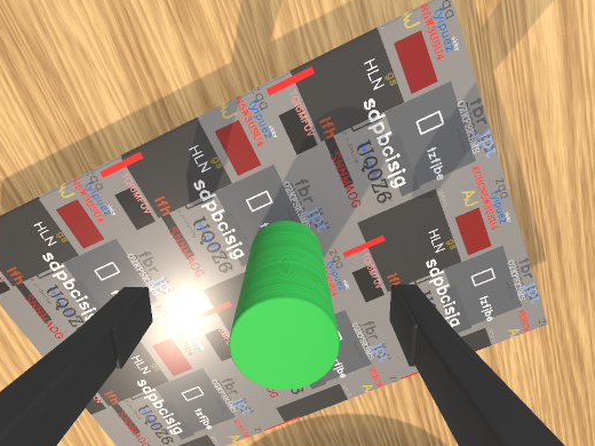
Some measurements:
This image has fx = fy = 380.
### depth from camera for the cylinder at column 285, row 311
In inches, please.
4.2

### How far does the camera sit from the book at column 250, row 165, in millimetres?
159

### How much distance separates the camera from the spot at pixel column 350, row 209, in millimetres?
167

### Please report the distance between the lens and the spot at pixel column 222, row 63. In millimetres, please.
175

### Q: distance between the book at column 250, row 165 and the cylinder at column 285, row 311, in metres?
0.073

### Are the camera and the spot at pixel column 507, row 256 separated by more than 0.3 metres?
No

